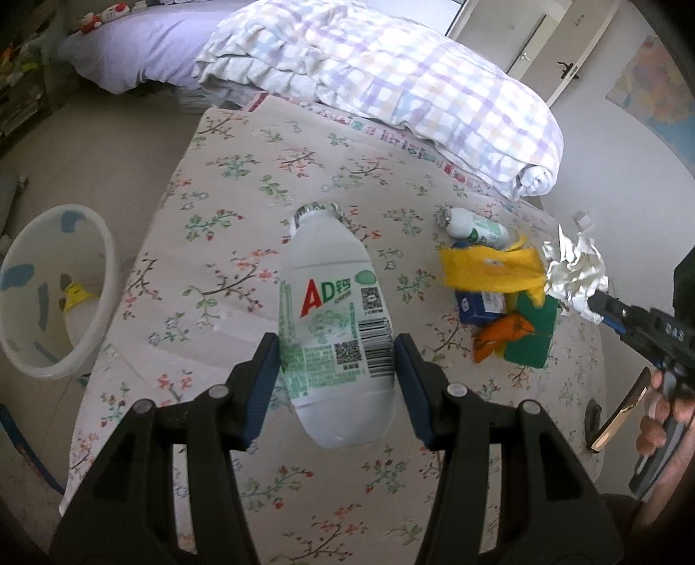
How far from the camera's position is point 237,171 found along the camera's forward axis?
25.5 centimetres

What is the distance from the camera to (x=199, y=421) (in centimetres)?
6.0

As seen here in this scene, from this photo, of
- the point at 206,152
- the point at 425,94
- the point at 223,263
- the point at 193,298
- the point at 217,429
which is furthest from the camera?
the point at 425,94

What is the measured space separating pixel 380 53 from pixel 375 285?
40.2 centimetres

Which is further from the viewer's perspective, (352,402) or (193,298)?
(193,298)

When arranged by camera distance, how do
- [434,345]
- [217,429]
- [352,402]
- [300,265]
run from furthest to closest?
[434,345], [300,265], [352,402], [217,429]

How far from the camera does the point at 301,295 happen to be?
0.379ft

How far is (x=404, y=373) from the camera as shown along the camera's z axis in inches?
3.80

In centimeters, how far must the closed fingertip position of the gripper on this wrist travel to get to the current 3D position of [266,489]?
12.2

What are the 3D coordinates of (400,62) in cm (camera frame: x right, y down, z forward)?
(9.6, -32.1, 30.5)

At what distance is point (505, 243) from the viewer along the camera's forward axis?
31.0cm

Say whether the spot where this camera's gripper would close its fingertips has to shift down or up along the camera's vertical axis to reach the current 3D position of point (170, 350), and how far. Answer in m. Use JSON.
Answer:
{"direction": "down", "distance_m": 0.020}

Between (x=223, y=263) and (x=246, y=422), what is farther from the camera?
(x=223, y=263)

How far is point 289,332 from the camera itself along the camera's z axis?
113 millimetres

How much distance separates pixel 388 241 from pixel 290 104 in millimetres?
251

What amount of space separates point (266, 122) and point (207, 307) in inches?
9.87

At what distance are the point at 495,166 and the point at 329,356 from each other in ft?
1.33

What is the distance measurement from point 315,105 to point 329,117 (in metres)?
0.03

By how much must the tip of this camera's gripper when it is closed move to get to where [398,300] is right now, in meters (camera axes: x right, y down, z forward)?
(0.057, -0.009, 0.110)

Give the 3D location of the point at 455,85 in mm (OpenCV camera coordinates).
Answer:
(178, -283, 301)

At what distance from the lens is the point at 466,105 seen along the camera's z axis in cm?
30.6

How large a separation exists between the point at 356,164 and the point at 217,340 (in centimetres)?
25.8

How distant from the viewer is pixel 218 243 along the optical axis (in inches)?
8.32

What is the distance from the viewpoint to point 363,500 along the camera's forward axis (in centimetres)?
14.5

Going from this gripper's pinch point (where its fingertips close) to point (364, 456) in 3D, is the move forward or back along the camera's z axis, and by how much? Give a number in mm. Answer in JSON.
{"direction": "forward", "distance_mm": 34}

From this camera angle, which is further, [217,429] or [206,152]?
[206,152]

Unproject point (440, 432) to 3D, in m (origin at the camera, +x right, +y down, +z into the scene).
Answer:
(0.029, 0.045, 0.062)
